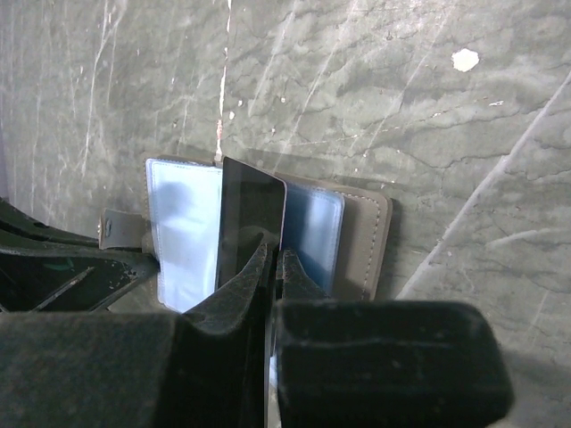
How far back from the lens is the dark credit card at (252,214) (cm)? Answer in a sentence. Answer: Its depth is about 17cm.
How far does pixel (62,237) lie from the point of view of this shot (cm)? Answer in a sentence. Answer: I'd say 22cm.
What is the direct line distance between the dark credit card at (252,214) and pixel (62,237) (cm)? Answer in a sentence. Answer: It's about 13cm.
Hey, which is nearer the camera, pixel (218,221) or pixel (128,204)? Tell me briefly. Answer: Looks like pixel (218,221).
whats closer to the camera pixel (374,152) or pixel (85,63)
Answer in a sentence. Answer: The closer one is pixel (374,152).
So how far is pixel (128,204) from pixel (123,179) (cm)? Tell me briefly. Answer: About 2cm, straight-line.
